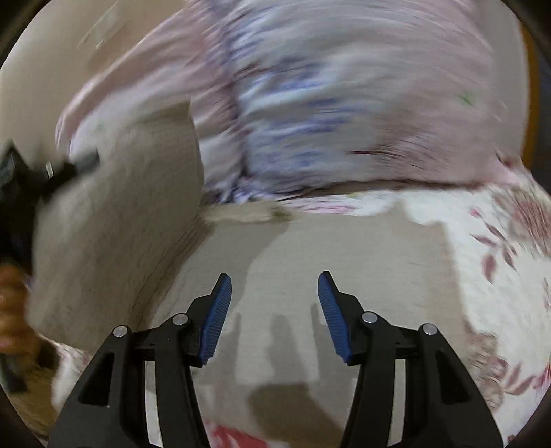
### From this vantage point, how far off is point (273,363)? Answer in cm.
13.8

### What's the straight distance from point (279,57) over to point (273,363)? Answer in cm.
30.9

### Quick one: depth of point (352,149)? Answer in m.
0.236

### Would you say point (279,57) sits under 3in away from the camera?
no

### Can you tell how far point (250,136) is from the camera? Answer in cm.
27.4

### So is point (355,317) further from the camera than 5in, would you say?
no

